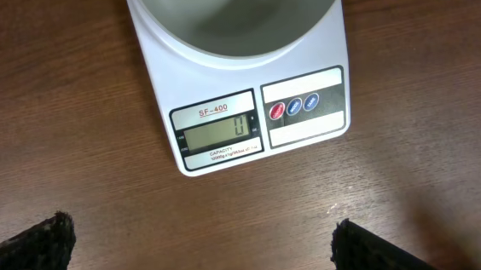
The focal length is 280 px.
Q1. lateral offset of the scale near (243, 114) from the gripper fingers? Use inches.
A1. right: 1.1 in

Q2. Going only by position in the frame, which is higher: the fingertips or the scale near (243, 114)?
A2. the scale near (243, 114)

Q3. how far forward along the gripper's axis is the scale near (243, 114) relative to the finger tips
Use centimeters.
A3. ~13.6 cm

